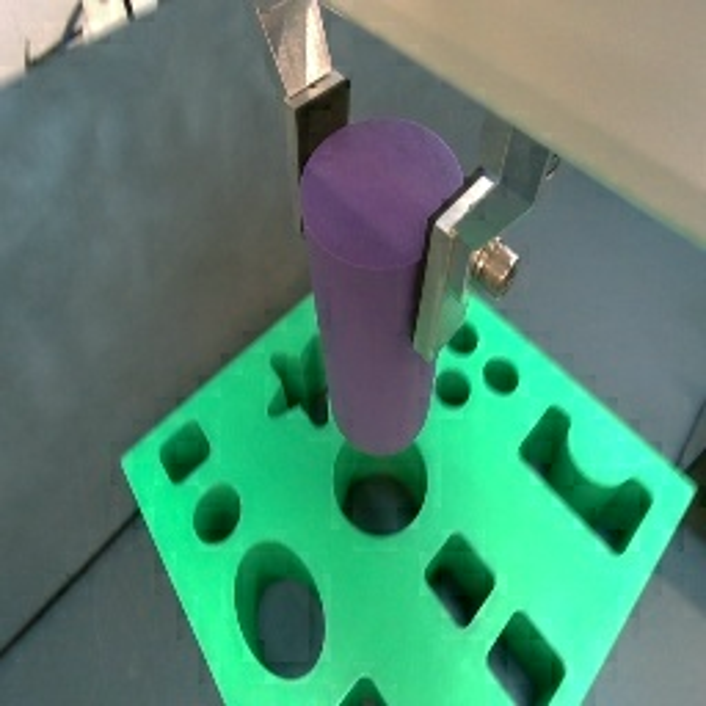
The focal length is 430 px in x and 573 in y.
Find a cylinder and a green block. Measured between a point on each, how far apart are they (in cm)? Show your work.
Cylinder: pixel (370, 191), depth ≈ 12.4 cm
Green block: pixel (539, 519), depth ≈ 22.1 cm
Difference across the image ≈ 13.5 cm
Depth difference = 22.1 − 12.4 = 9.7 cm
Total distance = √(difference across the image² + depth difference²) = √(13.5² + 9.7²) = 16.6 cm
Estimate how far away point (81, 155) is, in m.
0.269
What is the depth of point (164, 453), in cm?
25.9
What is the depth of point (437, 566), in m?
0.237
